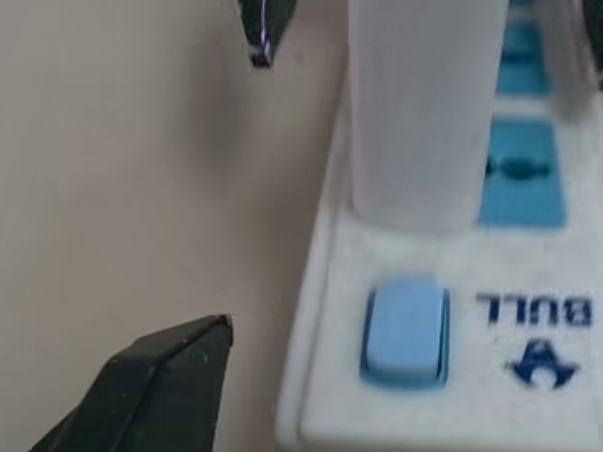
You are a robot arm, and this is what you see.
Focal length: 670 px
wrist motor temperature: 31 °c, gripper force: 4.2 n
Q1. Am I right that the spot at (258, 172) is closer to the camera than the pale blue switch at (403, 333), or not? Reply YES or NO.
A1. NO.

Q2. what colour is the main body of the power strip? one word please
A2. white

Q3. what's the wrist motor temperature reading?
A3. 31 °c

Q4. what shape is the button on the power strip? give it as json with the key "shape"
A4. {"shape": "rounded rectangle"}

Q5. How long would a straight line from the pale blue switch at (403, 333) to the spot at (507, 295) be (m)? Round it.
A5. 0.02

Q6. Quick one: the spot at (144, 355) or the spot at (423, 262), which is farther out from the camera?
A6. spot at (423, 262)

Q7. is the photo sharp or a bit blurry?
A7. a bit blurry

